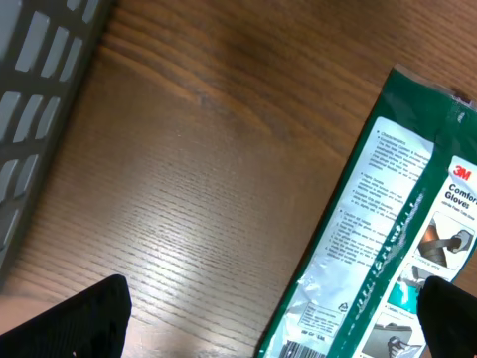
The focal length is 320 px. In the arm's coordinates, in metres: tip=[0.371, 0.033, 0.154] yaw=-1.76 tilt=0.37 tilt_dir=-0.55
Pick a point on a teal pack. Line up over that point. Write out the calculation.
Teal pack: pixel (433, 167)
Spot straight below the gripper: (242, 200)
Gap right in the picture ≈ 0.151 m
Gap up in the picture ≈ 0.027 m
Picture right, in the arm's axes = (cos(yaw), sin(yaw)) = (cos(-1.76), sin(-1.76)) = (-0.188, -0.982)
Picture up, in the arm's axes = (-sin(yaw), cos(yaw)) = (0.982, -0.188)
Move = gap right × picture right + gap up × picture up = 0.151 × (-0.188, -0.982) + 0.027 × (0.982, -0.188) = (-0.002, -0.153) m
Goal = tip + move = (0.371, 0.033) + (-0.002, -0.153) = (0.369, -0.120) m
Distance to move = √((-0.002)² + (-0.153)²) = 0.153 m
Already lined up (within 0.02 m)? 0.153 ≥ 0.02, so no
